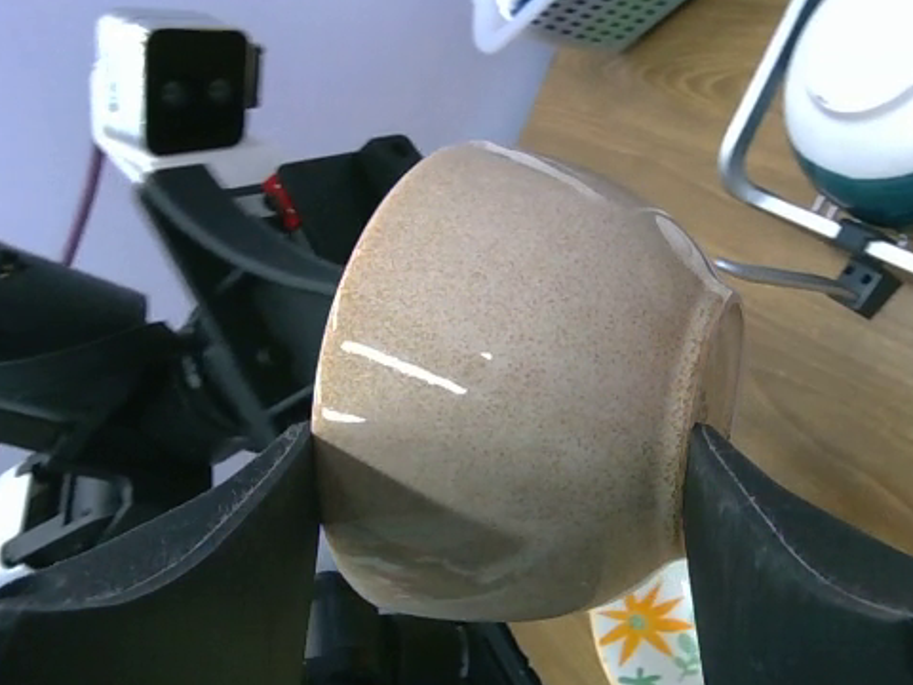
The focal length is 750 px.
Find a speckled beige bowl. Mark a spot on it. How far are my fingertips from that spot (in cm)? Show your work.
Where the fingertips would meet: at (509, 443), depth ≈ 14.9 cm
Speckled beige bowl: at (531, 339), depth ≈ 13.3 cm
Ahead = object depth - fingertip depth = 13.3 - 14.9 = -1.6 cm
Right of the fingertips ≈ 0.5 cm
Down from the fingertips ≈ -2.1 cm
Distance = √(ahead² + right² + down²) = √((-1.6)² + 0.5² + (-2.1)²) = 2.7 cm
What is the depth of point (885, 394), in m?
0.340
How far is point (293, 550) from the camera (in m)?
0.114
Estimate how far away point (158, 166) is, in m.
0.234
